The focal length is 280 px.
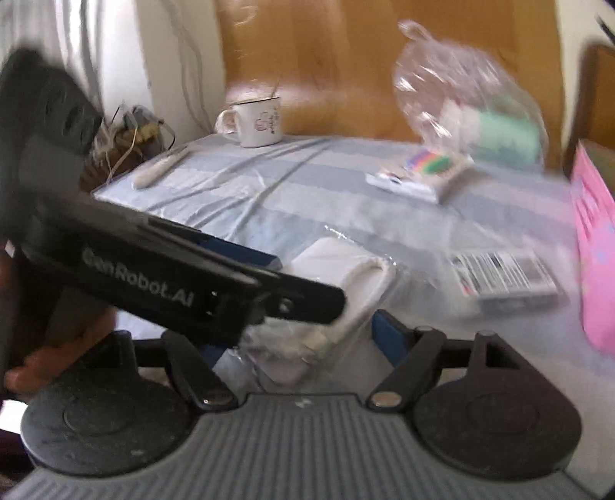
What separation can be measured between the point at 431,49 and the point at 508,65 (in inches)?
5.59

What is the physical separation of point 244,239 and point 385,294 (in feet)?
0.41

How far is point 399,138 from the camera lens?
476 mm

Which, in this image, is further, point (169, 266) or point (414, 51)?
point (414, 51)

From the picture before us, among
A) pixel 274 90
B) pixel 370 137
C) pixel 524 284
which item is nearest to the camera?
pixel 524 284

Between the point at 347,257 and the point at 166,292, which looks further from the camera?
the point at 347,257

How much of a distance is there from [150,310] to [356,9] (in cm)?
56.5

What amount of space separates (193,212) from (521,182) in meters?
0.40

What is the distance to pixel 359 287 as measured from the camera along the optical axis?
0.516 ft

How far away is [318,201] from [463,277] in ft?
0.51

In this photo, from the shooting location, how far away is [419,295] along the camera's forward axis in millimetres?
164

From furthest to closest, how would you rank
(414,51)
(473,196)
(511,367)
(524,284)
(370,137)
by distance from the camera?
(370,137) → (414,51) → (473,196) → (524,284) → (511,367)

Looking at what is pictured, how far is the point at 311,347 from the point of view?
0.435ft

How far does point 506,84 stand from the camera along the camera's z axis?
290mm

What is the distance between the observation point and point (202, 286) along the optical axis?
2.75 inches

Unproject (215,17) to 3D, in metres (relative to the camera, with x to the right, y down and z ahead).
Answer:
(-0.236, -0.602, 0.553)

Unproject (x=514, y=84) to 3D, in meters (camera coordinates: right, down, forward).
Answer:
(0.309, -0.232, 0.280)

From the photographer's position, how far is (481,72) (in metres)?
0.31

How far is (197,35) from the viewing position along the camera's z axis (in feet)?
2.01

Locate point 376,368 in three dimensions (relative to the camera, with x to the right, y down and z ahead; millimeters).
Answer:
(35, 61, 126)

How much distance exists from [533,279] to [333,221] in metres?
0.17

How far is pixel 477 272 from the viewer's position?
0.555ft

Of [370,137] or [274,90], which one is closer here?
[370,137]
